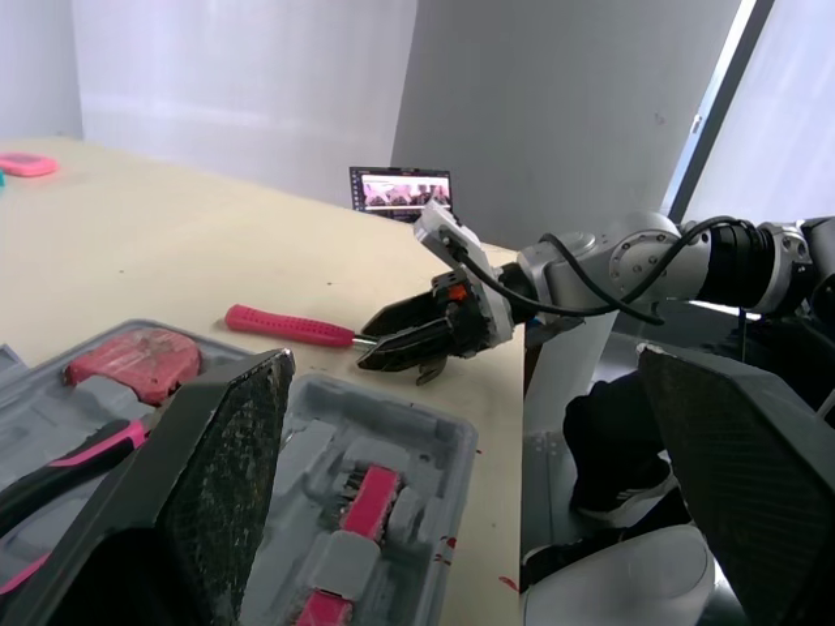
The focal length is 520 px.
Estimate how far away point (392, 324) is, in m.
0.401
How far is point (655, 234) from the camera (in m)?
0.337
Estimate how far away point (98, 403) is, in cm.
26.5
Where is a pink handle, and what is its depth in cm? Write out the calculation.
Pixel: (242, 318)
Opposite edges: (225, 315), (352, 341)
Apparent size = √((352 - 225)² + (341 - 315)²) = 130 px
Actual size ≈ 9.7 cm
Depth = focal length · actual size / apparent size = 520 · 9.7 / 130 = 38.8 cm
